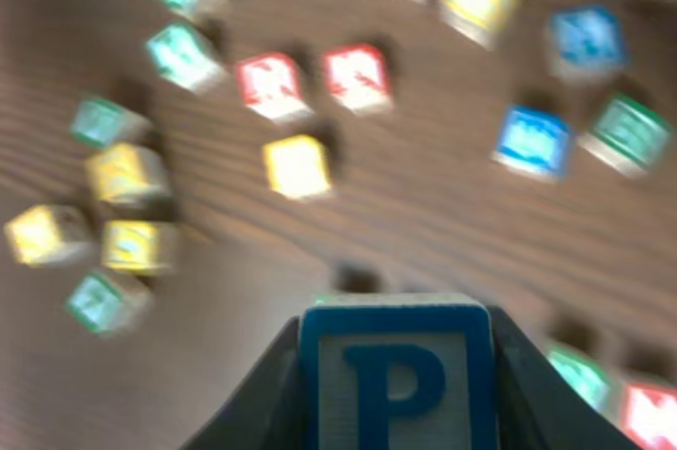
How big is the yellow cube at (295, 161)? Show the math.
True size ≈ 3.6 cm
Edge pixels: (291, 138), (302, 196)
Apparent size = √((302 − 291)² + (196 − 138)²) = 59 px
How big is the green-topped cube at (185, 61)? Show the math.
True size ≈ 4.5 cm
Edge pixels: (165, 30), (204, 88)
Apparent size = √((204 − 165)² + (88 − 30)²) = 70 px
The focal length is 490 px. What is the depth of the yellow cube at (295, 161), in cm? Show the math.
Depth = focal length × true size ÷ apparent size = 490 × 3.6 ÷ 59 = 29.9 cm
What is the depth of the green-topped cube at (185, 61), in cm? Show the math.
Depth = focal length × true size ÷ apparent size = 490 × 4.5 ÷ 70 = 31.5 cm
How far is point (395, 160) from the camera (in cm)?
32.3
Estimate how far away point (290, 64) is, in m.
0.316
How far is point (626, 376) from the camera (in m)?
0.288
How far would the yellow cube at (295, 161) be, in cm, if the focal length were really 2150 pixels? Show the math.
Depth = focal length × true size ÷ apparent size = 2150 × 3.6 ÷ 59 = 131.2 cm
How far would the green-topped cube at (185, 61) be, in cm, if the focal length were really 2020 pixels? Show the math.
Depth = focal length × true size ÷ apparent size = 2020 × 4.5 ÷ 70 = 129.9 cm
